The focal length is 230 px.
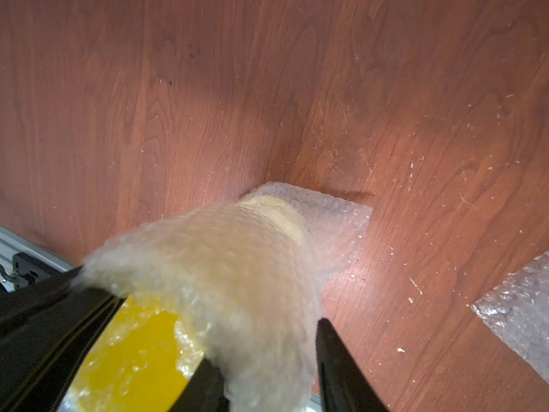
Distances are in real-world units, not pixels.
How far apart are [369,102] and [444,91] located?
0.180 ft

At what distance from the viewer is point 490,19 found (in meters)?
0.155

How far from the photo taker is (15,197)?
12.53 inches

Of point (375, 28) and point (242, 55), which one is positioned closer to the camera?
point (375, 28)

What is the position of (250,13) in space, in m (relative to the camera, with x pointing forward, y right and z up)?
(0.191, -0.019, 0.150)

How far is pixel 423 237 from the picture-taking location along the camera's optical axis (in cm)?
20.3

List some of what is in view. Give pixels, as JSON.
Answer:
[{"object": "yellow cup", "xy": [139, 348]}]

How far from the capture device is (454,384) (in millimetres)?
232

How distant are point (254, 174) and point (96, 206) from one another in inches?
8.22

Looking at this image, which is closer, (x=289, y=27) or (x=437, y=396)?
(x=289, y=27)

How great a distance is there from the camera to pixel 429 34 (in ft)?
0.543

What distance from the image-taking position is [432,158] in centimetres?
18.5

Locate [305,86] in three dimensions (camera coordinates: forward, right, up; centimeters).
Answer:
(19.5, 2.7, 9.5)

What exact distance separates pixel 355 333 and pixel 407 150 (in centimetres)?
18.1

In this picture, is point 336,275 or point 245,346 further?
point 336,275

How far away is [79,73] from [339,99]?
10.58 inches

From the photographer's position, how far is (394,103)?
182 mm

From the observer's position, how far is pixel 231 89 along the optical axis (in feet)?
0.692
